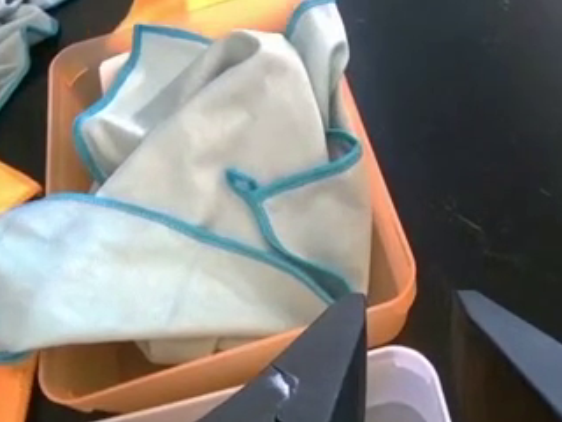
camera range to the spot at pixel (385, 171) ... 39 centimeters
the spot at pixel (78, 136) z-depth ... 37 centimeters
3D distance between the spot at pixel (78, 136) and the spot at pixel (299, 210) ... 14 centimeters
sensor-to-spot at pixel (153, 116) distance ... 37 centimeters
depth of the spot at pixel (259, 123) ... 34 centimeters
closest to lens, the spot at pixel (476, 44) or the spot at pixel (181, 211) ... the spot at pixel (181, 211)
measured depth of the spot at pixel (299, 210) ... 33 centimeters
